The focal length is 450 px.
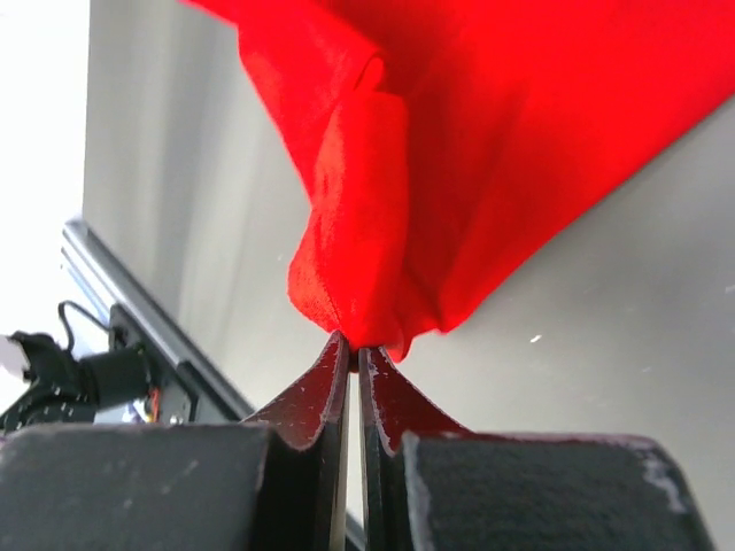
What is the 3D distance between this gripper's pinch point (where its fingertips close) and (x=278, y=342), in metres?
0.218

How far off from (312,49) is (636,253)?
0.170m

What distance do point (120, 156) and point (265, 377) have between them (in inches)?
12.84

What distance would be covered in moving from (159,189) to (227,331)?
17.1 cm

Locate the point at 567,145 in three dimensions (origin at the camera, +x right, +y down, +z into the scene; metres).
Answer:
(0.086, -0.057, 0.191)

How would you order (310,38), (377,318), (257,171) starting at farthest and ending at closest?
(257,171) > (310,38) > (377,318)

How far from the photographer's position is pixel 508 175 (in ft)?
0.674

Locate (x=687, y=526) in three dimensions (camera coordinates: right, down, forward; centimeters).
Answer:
(2.2, 1.7, 3.0)

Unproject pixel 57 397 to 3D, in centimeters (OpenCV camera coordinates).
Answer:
(-28.6, 11.0, 41.1)

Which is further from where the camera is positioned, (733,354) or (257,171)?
(257,171)

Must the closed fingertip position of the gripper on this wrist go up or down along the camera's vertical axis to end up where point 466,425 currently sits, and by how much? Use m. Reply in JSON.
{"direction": "down", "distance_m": 0.062}

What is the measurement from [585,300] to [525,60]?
0.109 metres

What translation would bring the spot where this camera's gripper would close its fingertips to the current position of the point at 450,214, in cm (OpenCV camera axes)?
(4.3, -5.1, 6.5)

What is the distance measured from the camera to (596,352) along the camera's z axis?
0.202 m

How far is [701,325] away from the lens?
17.6 centimetres

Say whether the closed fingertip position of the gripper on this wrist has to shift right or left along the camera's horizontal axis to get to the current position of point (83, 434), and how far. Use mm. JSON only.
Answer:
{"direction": "left", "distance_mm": 18}

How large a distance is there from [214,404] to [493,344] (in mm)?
304

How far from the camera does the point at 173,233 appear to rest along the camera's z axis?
446 millimetres

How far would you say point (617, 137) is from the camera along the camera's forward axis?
0.181 meters

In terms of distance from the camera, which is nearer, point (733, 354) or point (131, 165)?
point (733, 354)

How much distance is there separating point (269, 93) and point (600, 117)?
0.151 metres

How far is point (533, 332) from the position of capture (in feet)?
0.722

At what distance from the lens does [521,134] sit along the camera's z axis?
0.199m

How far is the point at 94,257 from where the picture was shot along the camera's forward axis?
23.29 inches

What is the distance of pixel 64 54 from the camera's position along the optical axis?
56.2 centimetres

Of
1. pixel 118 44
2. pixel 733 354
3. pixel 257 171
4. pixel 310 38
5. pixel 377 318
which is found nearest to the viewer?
pixel 377 318

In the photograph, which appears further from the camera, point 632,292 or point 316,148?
point 316,148
